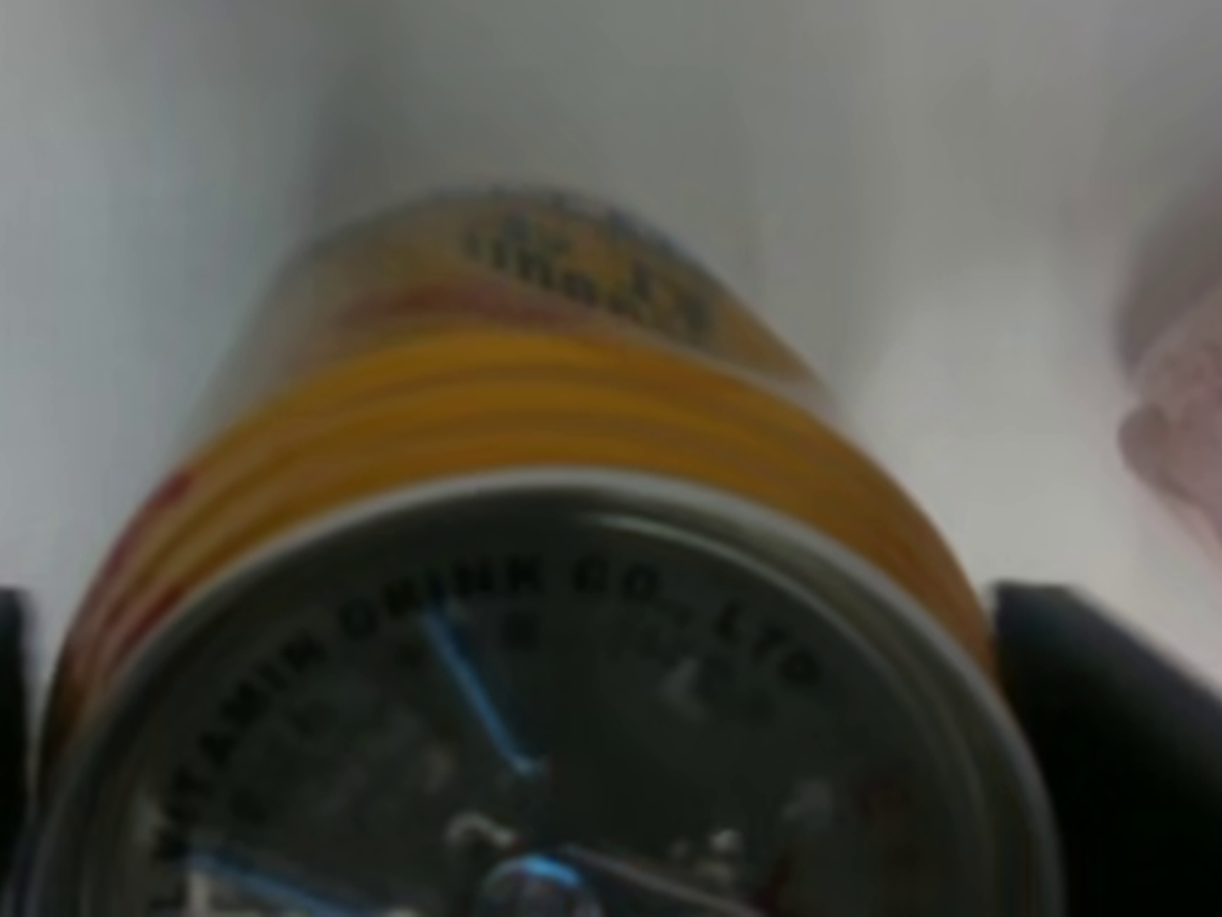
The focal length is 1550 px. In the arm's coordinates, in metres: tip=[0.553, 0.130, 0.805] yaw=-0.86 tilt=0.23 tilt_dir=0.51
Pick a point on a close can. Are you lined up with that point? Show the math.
Close can: at (540, 457)
Spot straight below the gripper: (513, 693)
Offset right in the image ≈ -0.002 m
Offset up in the image ≈ 0.027 m
Image right, in the arm's axes = (cos(yaw), sin(yaw)) = (cos(-0.86), sin(-0.86)) = (0.652, -0.758)
Image up, in the arm's axes = (-sin(yaw), cos(yaw)) = (0.758, 0.652)
Move = offset right × image right + offset up × image up = -0.002 × (0.652, -0.758) + 0.027 × (0.758, 0.652) = (0.019, 0.019) m
Target = tip + move = (0.553, 0.130) + (0.019, 0.019) = (0.572, 0.149) m
Distance to move = √(0.019² + 0.019²) = 0.027 m
Lined up (within 0.02 m)? 0.027 ≥ 0.02, so no
